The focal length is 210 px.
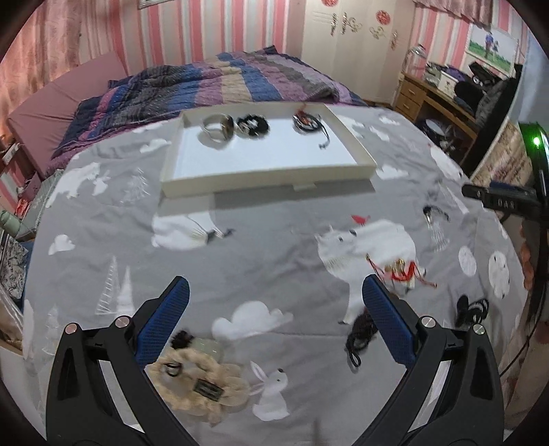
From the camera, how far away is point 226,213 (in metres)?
0.27

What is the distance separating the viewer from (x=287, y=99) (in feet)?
3.43

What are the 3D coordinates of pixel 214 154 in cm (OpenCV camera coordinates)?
(-10.1, -11.0, 34.1)

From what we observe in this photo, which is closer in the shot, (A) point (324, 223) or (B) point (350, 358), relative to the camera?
(B) point (350, 358)

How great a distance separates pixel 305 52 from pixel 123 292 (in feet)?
8.48

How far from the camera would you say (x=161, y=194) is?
0.28 m

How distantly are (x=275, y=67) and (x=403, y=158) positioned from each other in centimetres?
161.9

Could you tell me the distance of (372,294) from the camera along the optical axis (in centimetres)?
9.7

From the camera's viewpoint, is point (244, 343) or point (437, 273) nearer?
point (244, 343)

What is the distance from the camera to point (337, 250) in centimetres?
24.5

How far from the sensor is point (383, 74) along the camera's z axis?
2.11m

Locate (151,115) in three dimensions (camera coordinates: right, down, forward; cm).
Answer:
(-68.4, -57.9, 93.3)

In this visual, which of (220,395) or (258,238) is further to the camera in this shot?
(258,238)

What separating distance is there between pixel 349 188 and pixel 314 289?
17.3cm

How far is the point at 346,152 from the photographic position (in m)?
0.37

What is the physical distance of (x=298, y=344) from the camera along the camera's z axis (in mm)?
178

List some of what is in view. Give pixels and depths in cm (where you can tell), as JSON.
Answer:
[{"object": "dark corded bracelet", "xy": [307, 122]}, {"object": "black beaded bracelet", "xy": [253, 124]}, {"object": "white tray", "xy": [260, 178], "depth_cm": 28.3}, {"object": "silver bangle", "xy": [216, 125]}, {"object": "black cord", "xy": [360, 334]}, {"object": "cream woven bracelet", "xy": [199, 384]}]

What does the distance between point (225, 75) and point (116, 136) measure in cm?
128.6
